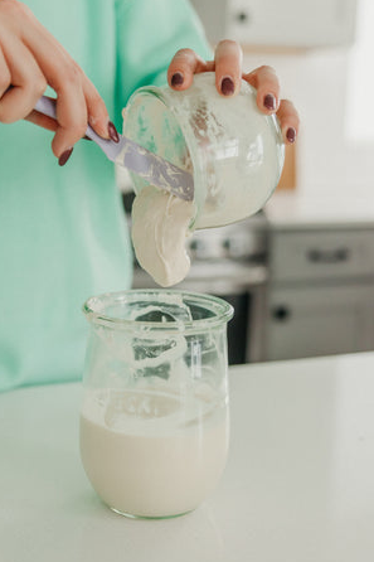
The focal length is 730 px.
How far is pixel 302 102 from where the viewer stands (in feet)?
9.33

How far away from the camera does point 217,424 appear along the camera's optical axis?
1.76 ft

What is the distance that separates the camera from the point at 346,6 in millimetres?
2485

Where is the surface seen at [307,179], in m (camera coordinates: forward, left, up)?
(2.96, -0.49, 0.41)

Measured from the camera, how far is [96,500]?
545mm

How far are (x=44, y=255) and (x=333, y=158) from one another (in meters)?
2.33

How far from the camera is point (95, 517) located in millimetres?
521

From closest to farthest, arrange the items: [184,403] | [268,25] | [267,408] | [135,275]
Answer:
[184,403], [267,408], [135,275], [268,25]

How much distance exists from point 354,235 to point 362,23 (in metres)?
1.20

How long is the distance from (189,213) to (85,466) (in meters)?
0.22

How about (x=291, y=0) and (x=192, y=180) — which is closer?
(x=192, y=180)

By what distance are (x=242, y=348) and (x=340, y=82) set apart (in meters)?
1.26

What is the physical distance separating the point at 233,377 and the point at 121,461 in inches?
13.7

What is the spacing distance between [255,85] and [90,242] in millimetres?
338

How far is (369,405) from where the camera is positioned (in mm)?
760

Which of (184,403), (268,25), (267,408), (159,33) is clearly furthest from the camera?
(268,25)

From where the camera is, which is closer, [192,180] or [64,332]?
[192,180]

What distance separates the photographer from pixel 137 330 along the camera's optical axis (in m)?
0.51

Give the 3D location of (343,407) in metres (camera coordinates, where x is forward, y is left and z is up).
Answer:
(0.75, -0.16, -0.13)

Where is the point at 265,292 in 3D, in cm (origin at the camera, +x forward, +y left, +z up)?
(223, -24, -4)

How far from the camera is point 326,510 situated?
543 mm

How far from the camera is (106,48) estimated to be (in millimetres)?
875

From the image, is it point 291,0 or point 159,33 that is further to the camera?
point 291,0
